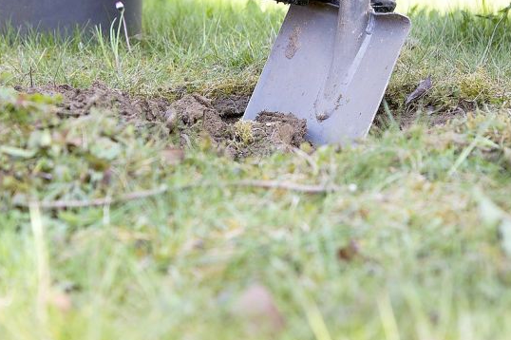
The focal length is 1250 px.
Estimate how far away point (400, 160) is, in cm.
139.7
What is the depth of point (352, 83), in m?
1.626
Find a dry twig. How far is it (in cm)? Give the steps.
Pixel: (171, 189)
Opposite edges: (17, 206), (328, 186)
Size in pixels = √((328 - 17)² + (206 - 186)²) = 312 px
Physical size ≈ 32.8 cm
Depth = focal length · physical size / size in pixels = 1250 · 32.8 / 312 = 131.4 cm
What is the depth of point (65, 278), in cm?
119.3
